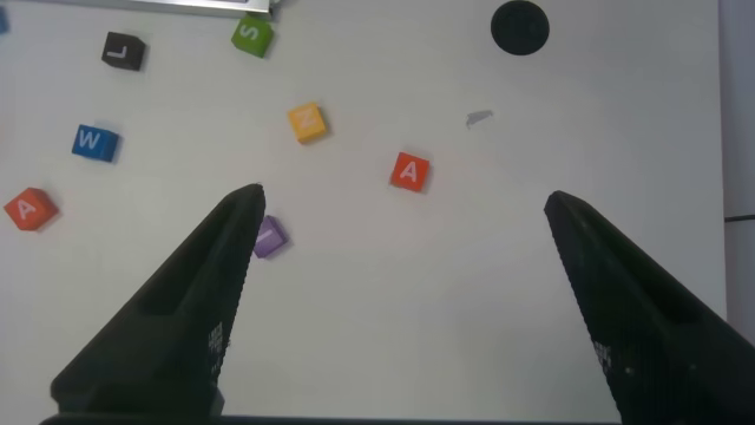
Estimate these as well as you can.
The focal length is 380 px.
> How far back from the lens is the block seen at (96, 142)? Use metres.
0.359 m.
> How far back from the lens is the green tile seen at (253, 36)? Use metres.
0.366 m.
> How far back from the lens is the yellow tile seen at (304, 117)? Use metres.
0.359 m.
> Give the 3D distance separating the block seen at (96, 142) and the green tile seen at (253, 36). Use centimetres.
18.0 cm.
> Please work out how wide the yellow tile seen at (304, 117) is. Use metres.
0.029 m.
